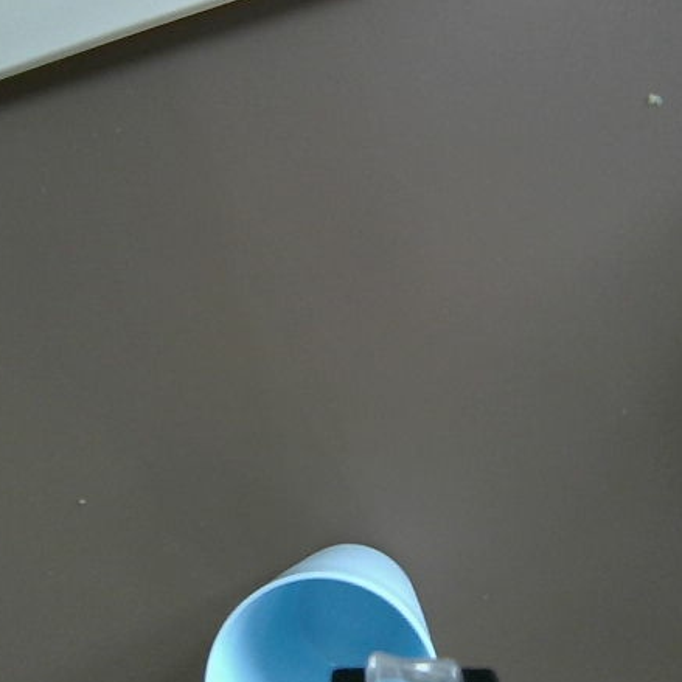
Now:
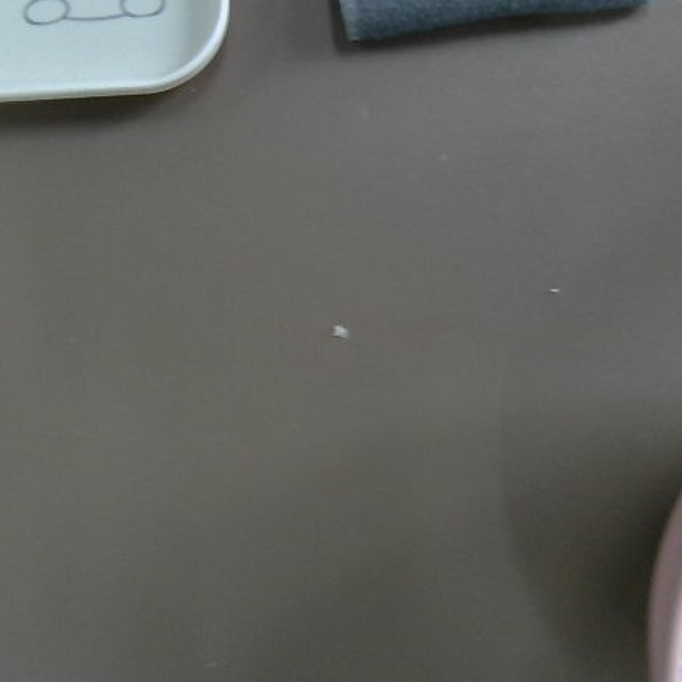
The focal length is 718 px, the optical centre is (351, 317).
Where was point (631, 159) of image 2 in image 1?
out of view
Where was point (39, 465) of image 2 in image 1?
[422, 271]
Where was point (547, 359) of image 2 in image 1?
out of view
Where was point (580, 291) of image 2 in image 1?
out of view
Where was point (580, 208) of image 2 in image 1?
out of view
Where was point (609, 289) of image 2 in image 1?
out of view
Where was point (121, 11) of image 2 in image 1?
out of view
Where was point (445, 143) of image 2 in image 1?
out of view
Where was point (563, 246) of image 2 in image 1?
out of view
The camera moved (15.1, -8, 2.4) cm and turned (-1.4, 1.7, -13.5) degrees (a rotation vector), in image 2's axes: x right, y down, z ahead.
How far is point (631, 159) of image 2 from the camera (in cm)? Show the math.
Match in image 1: out of view, so can't triangulate
Depth by eye ≈ 27.9 cm
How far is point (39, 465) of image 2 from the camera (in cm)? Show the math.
Match in image 1: (422, 271)
Lens distortion: small
With the camera's turn undone = (422, 271) rotated by (1.4, -1.7, 13.5) degrees = (412, 269)
Disparity in x = 412 - 39 = 373 px
Pixels from centre = 412 - 351 = 61 px
Depth = (focal length * move right - pixels from centre * move ahead) / disparity = (718 * 15.1 - 61 * 2.4) / 373 = (10841.8 - 146.4) / 373 = 10695.4 / 373 = 28.7 cm
